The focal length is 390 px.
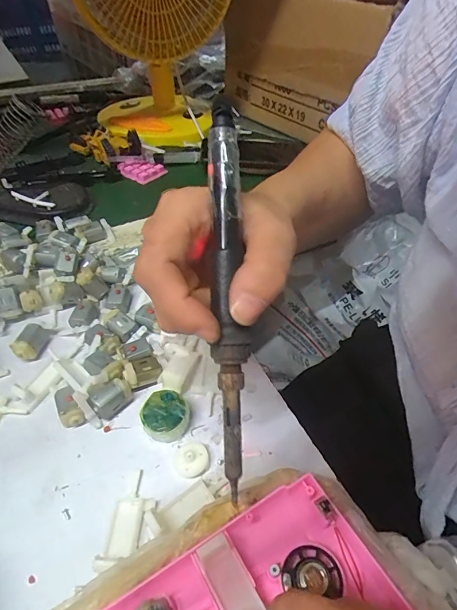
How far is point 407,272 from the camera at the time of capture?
0.264 meters

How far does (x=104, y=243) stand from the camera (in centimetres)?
40.7

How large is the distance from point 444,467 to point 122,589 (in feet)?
0.609

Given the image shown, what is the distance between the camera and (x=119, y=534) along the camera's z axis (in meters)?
0.230

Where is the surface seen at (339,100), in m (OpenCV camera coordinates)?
(0.153, -0.283, 0.537)

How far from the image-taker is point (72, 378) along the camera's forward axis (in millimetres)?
285

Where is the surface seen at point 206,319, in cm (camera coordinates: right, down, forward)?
(-1.0, 0.6, 17.0)

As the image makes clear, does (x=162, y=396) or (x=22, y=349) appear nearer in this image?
(x=162, y=396)

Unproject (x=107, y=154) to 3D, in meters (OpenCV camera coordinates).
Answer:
(-0.164, -0.203, 0.525)

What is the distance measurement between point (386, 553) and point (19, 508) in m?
0.214

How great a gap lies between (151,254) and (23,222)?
1.156ft

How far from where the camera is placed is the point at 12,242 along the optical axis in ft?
1.298

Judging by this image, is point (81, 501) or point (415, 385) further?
point (415, 385)

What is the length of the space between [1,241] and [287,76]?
446 mm

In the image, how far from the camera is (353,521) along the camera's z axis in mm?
200

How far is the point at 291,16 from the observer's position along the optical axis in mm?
503

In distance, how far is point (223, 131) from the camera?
0.188 metres

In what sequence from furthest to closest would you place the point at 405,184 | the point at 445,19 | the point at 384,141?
1. the point at 384,141
2. the point at 405,184
3. the point at 445,19

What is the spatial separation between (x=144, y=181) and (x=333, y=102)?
11.33 inches

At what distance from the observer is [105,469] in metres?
0.258

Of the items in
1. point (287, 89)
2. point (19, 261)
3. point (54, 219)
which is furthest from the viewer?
point (287, 89)

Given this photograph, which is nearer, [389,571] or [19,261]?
[389,571]

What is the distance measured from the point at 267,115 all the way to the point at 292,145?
88mm
